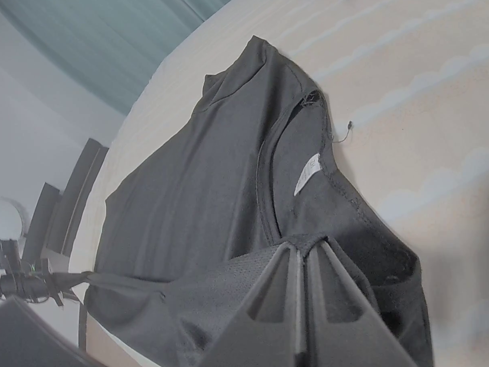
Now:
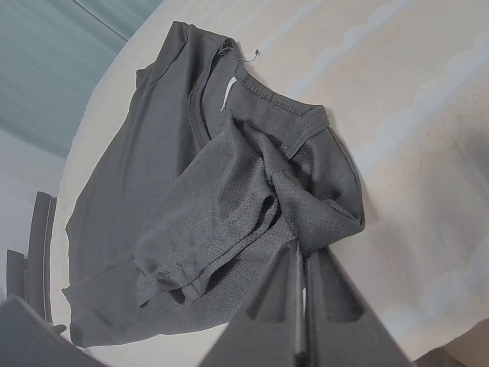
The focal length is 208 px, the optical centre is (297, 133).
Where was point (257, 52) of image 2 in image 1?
[350, 126]
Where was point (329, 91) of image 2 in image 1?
[430, 235]
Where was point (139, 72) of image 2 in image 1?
[208, 77]
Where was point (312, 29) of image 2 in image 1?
[426, 124]
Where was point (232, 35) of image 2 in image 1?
[319, 80]
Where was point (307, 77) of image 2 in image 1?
[408, 200]
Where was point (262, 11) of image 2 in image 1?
[361, 60]
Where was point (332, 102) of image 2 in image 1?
[429, 251]
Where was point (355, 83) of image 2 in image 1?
[462, 238]
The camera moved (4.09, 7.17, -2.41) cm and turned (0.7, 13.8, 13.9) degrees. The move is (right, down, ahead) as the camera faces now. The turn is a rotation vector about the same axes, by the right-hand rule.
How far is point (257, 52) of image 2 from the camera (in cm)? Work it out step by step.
Same point in image 1: (350, 126)
Lens distortion: small
Corrected for the turn = (350, 126) rotated by (-0.7, -13.8, -13.9) degrees = (296, 123)
Parallax in y = 123 − 52 = 71 px
Pixels from centre = 123 − 133 = -10 px
Depth = (focal length × move down − pixels from centre × move ahead) / parallax = (208 × 7.17 − (-10) × (-2.41)) / 71 = (1491.36 − 24.1) / 71 = 1467.26 / 71 = 20.7 cm
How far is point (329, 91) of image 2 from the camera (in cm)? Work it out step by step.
Same point in image 1: (430, 235)
Lens distortion: too large to triangulate
Depth by eye ≈ 14.1 cm
